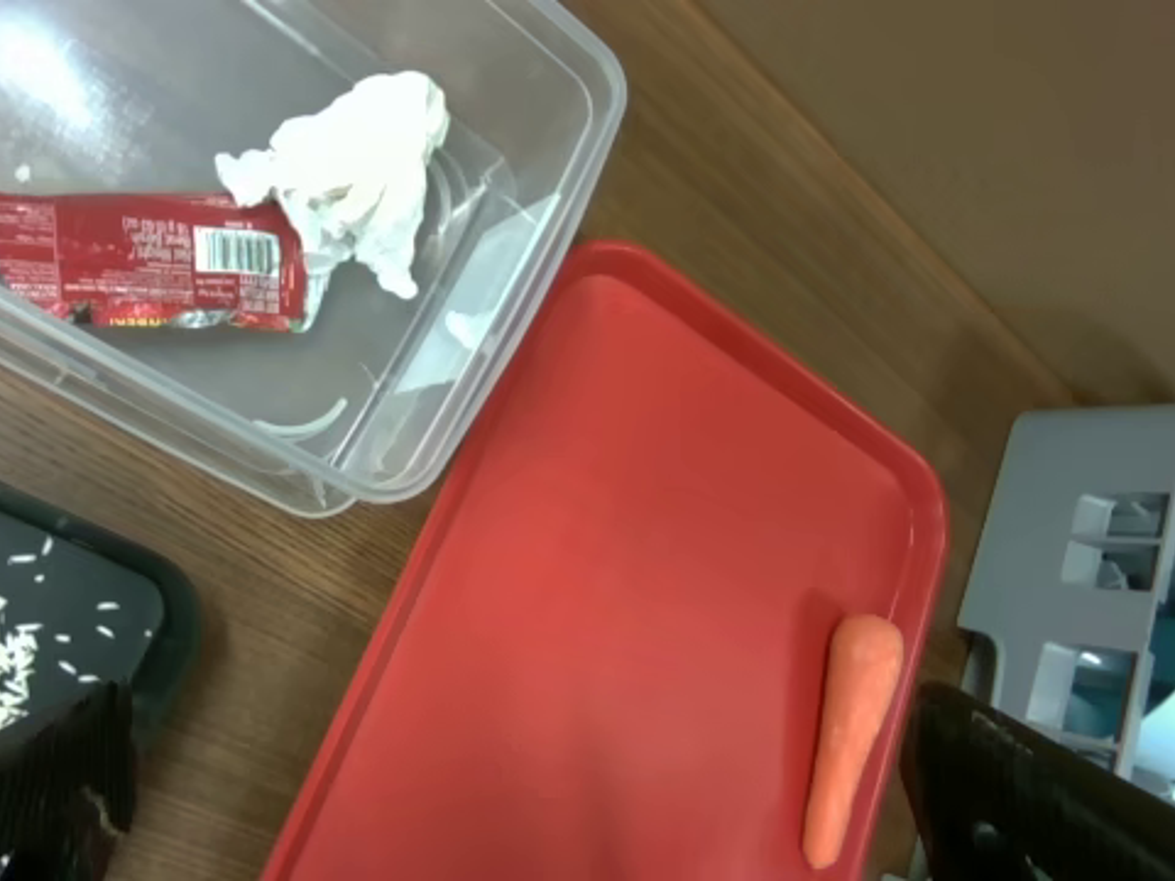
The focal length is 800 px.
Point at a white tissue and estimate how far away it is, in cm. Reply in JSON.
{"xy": [356, 172], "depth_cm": 30.1}
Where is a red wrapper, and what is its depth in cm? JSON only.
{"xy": [111, 253], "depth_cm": 27.5}
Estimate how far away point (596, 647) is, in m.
0.375
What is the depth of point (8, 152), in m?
0.287
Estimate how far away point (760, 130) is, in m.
0.456
